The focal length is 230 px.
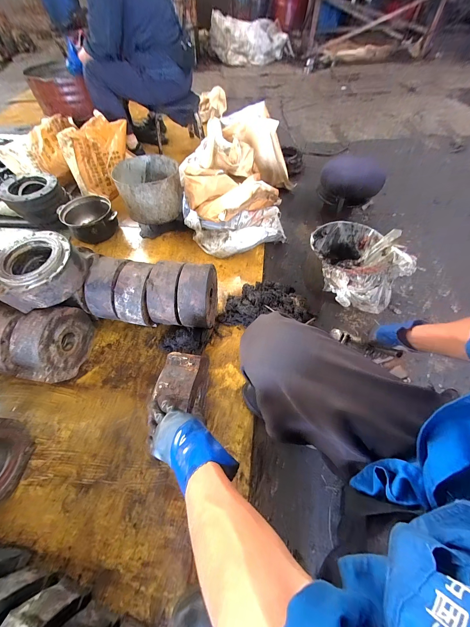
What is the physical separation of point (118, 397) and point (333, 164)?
54.94 inches

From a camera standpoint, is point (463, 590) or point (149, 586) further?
point (149, 586)

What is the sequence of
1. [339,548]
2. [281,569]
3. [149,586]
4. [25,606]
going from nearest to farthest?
[281,569], [339,548], [25,606], [149,586]

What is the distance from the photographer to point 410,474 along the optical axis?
0.928ft

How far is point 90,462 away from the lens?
2.192 ft

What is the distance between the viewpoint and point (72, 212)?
1.127 m

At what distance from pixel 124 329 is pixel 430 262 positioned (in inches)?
55.41

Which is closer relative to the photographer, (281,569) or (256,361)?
(281,569)

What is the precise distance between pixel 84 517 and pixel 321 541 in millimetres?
592

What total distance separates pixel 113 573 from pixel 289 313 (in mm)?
839

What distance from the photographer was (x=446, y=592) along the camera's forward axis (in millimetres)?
155

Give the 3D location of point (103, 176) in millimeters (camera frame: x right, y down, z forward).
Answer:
(-697, -727, 1226)

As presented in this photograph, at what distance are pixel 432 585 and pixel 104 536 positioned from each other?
719mm

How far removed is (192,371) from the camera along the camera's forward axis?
23.24 inches

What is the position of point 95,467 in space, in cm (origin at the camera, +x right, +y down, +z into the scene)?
(-38.8, 42.8, 66.1)

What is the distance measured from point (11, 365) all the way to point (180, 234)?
2.747ft

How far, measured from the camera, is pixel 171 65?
1.281 metres

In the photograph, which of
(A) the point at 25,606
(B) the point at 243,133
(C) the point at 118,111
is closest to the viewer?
(A) the point at 25,606

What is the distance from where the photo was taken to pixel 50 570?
0.546 metres

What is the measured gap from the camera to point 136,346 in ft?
2.827

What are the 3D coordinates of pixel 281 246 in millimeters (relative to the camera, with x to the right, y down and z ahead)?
(231, -334, 1161)

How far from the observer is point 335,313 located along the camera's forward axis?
0.942 metres

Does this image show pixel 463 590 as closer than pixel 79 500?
Yes
